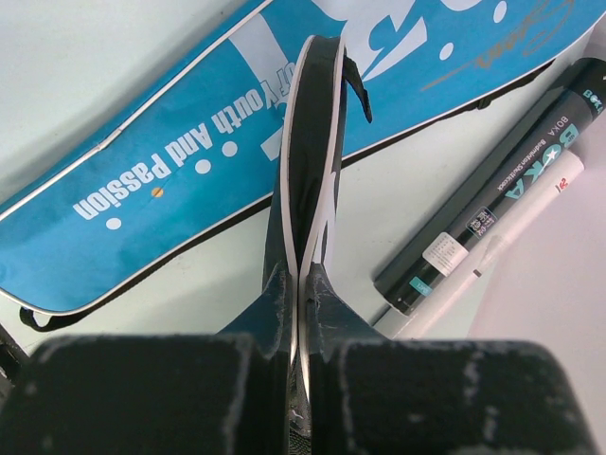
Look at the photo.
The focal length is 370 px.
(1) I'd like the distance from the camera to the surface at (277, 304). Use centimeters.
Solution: 10.1 centimeters.
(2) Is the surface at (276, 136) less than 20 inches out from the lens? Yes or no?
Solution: Yes.
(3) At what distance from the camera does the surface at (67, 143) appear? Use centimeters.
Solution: 25.6 centimeters.
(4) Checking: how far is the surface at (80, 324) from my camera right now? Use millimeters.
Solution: 346 millimeters.
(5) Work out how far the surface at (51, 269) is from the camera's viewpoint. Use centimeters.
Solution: 27.1 centimeters.
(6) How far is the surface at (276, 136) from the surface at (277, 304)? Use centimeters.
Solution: 22.1 centimeters.
